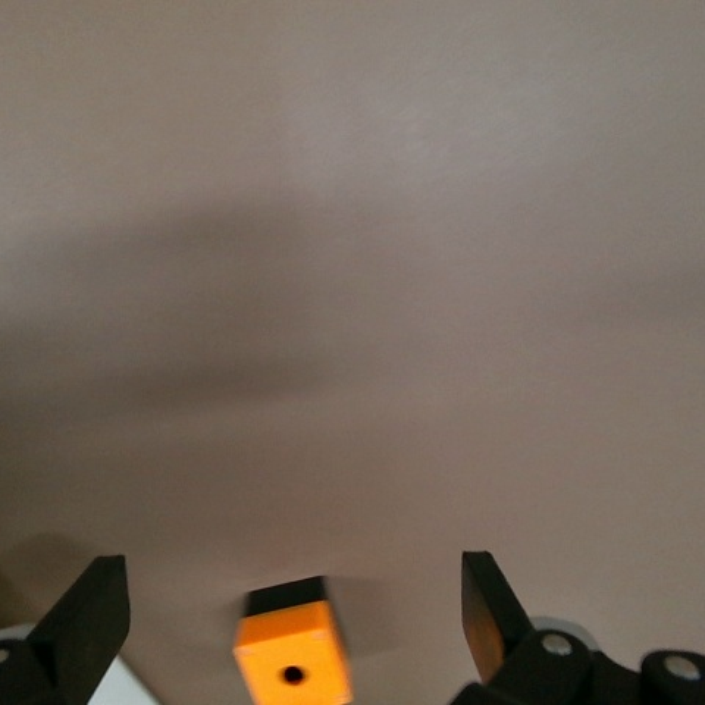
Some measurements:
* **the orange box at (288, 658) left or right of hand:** left
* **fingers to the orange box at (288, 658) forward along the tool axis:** 26.4 cm
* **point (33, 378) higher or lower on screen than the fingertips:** higher
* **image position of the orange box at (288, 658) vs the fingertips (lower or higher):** lower
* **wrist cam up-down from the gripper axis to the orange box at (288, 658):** 21.4 cm down
